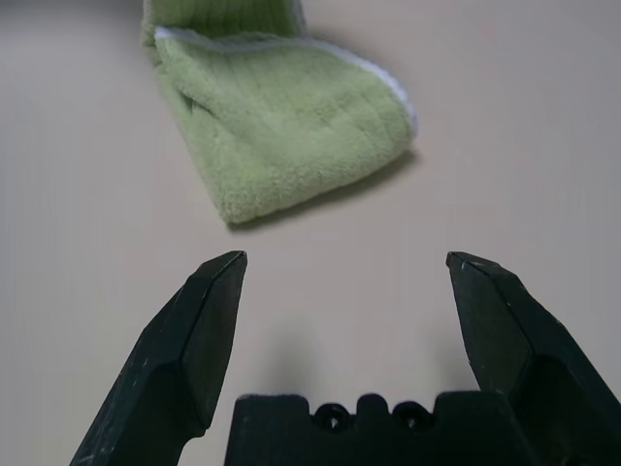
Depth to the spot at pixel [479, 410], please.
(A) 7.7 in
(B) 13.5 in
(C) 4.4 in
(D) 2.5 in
(D) 2.5 in
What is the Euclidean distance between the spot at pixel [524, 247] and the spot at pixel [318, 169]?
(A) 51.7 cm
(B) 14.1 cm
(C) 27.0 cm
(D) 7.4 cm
(B) 14.1 cm
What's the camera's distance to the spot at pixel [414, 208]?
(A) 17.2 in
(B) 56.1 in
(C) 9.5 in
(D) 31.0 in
(C) 9.5 in
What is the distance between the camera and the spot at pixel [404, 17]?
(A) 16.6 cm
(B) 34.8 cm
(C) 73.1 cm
(B) 34.8 cm
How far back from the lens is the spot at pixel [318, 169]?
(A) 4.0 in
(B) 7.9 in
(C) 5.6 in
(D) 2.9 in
(B) 7.9 in
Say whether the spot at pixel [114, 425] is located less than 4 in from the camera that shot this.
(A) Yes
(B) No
(A) Yes
